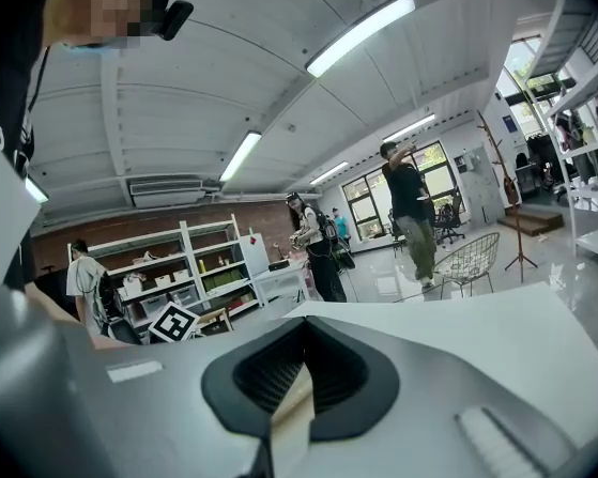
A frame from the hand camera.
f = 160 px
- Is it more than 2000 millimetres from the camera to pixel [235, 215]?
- yes
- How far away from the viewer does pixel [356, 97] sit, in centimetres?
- 198.8 centimetres, roughly.
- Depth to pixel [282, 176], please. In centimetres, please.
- Maybe 417.3 centimetres.
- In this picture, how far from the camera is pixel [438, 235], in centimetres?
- I'd estimate 300.1 centimetres.
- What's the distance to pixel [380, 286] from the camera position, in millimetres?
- Roughly 2469 millimetres.
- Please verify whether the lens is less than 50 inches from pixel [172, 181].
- no
